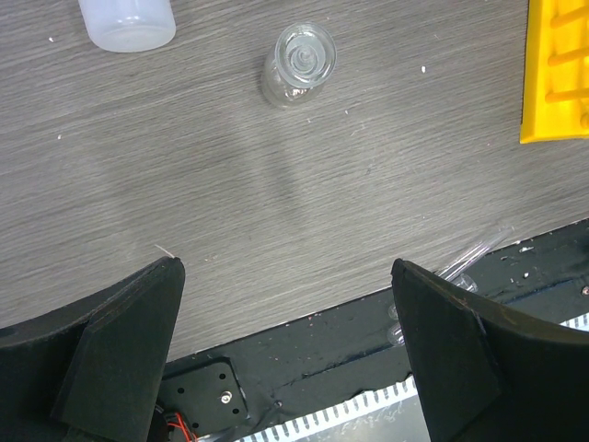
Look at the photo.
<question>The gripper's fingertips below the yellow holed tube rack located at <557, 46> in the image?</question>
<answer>yes</answer>
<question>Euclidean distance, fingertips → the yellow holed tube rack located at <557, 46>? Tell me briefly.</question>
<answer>approx 13.6 in</answer>
